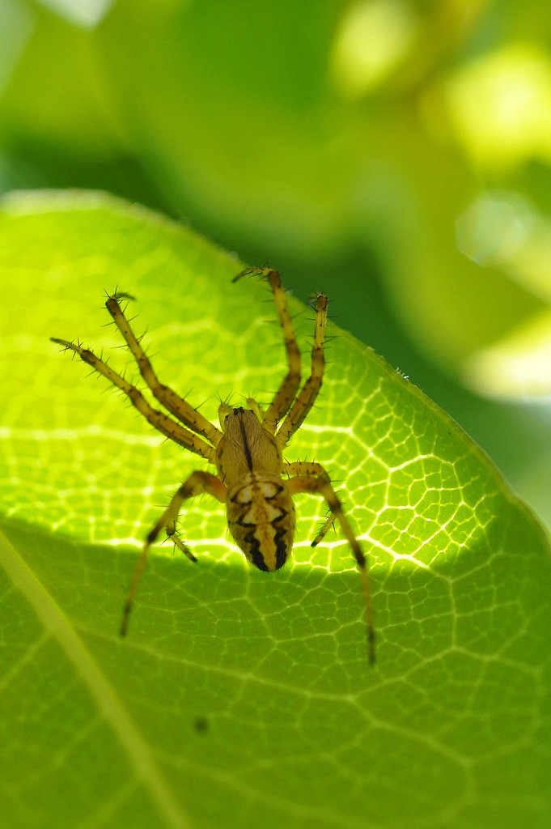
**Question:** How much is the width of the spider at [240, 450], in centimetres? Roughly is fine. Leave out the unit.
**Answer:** 1

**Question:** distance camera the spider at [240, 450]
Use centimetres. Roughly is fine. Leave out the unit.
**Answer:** 6

